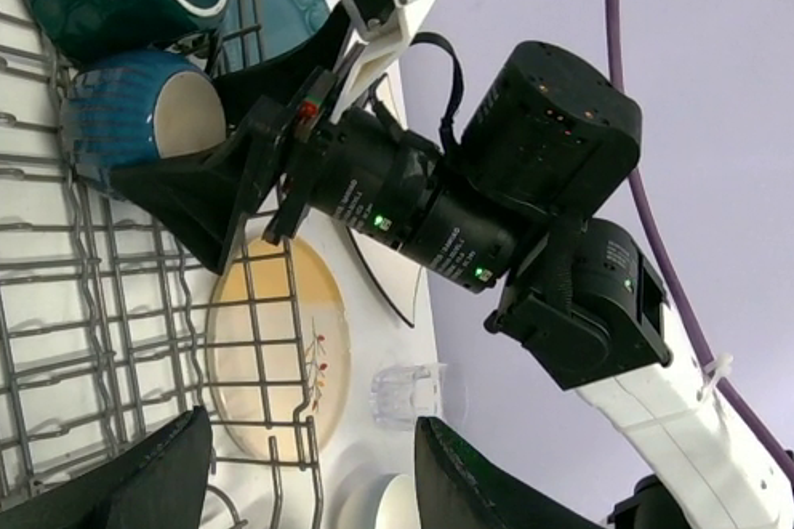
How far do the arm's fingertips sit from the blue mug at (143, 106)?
251 millimeters

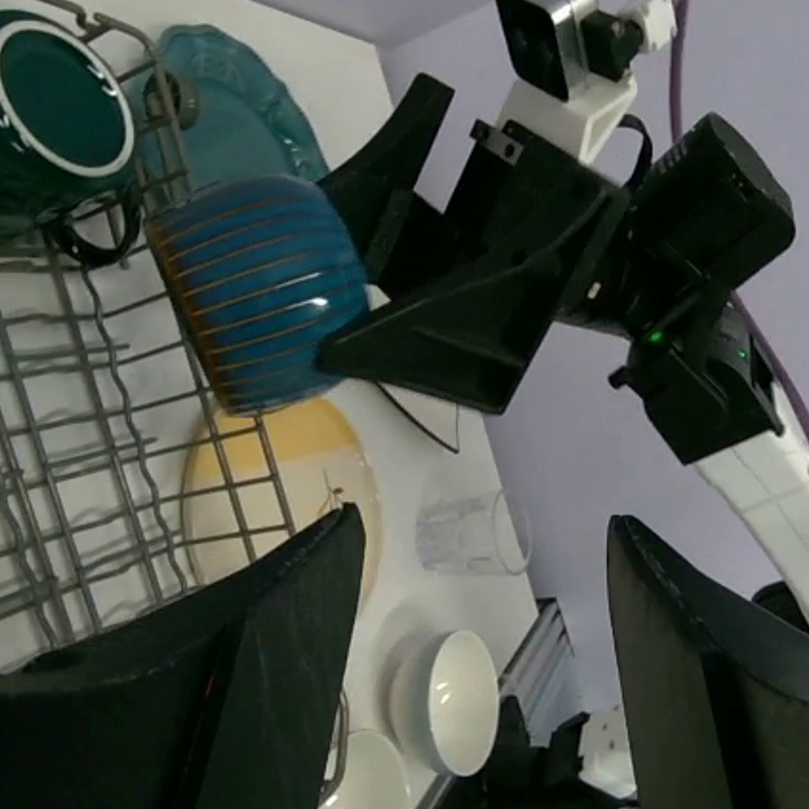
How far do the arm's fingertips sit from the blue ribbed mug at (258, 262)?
148 millimeters

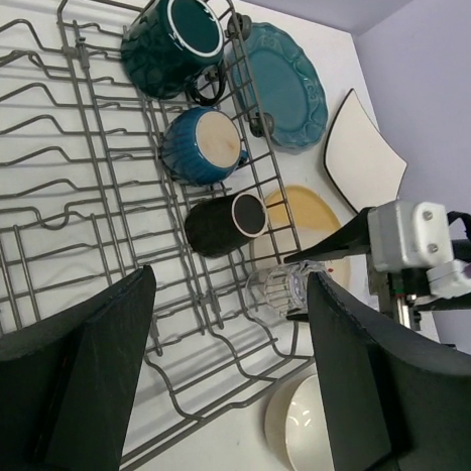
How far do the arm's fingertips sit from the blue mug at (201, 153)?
279 millimeters

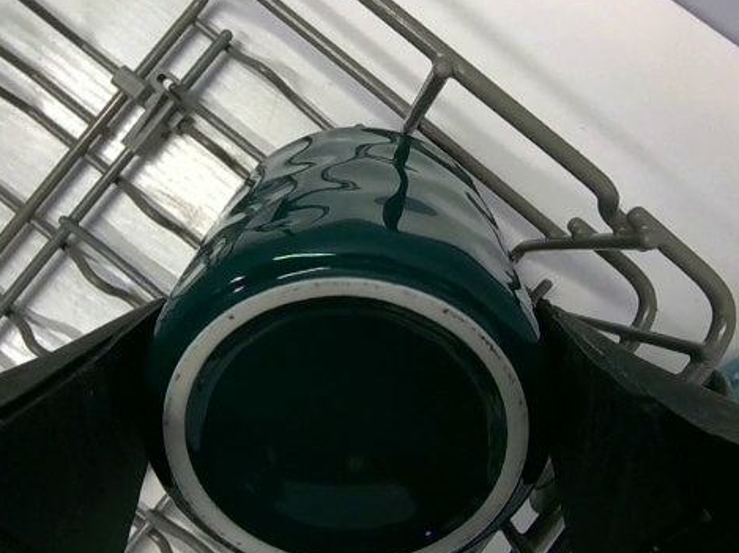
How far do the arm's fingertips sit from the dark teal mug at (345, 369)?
45 millimeters

